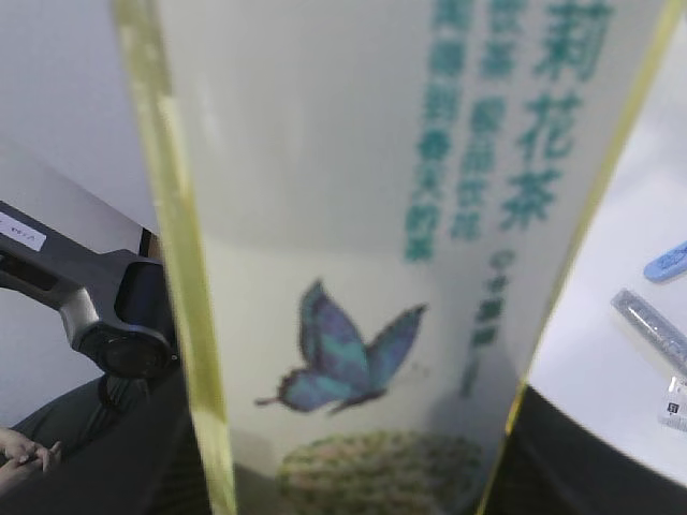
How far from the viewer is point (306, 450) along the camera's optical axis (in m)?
0.075

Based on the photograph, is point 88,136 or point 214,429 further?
point 88,136

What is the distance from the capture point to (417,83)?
49 millimetres

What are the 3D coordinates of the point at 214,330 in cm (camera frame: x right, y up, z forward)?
(-1.6, -1.1, 6.5)

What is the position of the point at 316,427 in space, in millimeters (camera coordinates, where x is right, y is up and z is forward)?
(-4, -26, 72)

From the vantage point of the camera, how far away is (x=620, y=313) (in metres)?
0.351

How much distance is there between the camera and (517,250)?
0.060m

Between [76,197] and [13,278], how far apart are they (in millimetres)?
1172

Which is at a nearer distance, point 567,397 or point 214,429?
point 214,429

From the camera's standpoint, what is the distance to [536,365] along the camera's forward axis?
37.2 centimetres

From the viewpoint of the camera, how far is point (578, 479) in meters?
0.066

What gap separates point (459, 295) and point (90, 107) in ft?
3.660

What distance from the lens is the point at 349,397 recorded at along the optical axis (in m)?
0.069

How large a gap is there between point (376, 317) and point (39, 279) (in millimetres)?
470

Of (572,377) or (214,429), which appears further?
(572,377)

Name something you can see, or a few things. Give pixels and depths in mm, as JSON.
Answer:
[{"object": "butterfly label", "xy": [355, 278], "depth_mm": 59}]

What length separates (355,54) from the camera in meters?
0.048

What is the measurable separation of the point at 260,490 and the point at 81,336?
0.424 meters
